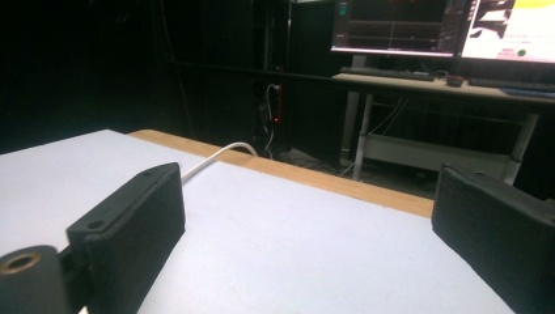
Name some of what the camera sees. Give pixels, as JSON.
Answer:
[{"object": "cable", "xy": [212, 158]}]

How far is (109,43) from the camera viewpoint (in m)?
1.177

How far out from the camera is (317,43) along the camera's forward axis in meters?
2.043

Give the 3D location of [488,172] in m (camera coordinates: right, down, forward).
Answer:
(1.176, 0.085, 1.569)

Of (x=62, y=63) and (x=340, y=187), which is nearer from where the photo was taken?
(x=340, y=187)

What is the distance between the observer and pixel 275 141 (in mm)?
2290

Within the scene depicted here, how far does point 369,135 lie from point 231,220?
5.344ft

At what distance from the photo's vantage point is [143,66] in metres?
1.333

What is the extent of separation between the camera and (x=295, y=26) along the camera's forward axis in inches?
82.93

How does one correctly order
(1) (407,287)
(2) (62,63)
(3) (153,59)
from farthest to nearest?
(3) (153,59), (2) (62,63), (1) (407,287)

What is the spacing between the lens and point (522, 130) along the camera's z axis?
139.7 centimetres

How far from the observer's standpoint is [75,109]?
111.3 cm

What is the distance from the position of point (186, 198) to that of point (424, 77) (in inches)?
53.25

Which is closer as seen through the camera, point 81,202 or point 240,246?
point 240,246

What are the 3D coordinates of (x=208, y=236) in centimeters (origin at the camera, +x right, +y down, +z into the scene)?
(-7.7, 8.9, 31.9)

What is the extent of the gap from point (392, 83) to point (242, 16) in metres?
0.905

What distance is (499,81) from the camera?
135.5 centimetres
